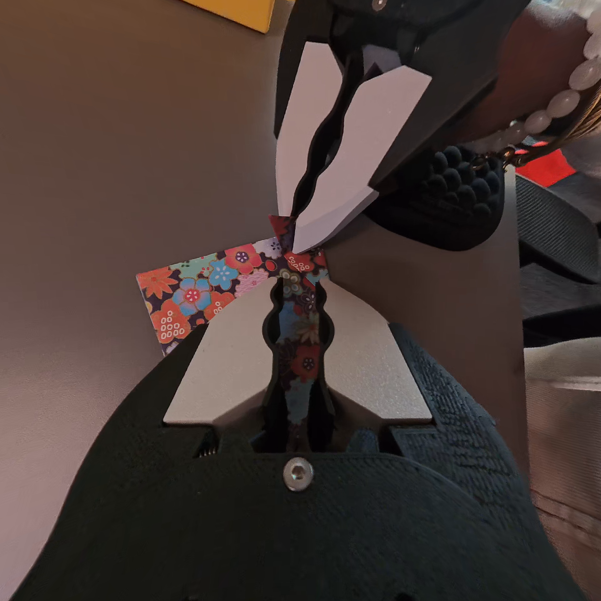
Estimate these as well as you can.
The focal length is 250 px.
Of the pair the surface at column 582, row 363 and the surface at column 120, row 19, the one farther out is the surface at column 582, row 363.
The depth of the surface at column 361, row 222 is 6.9 in.
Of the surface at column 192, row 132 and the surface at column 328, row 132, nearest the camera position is the surface at column 328, row 132.
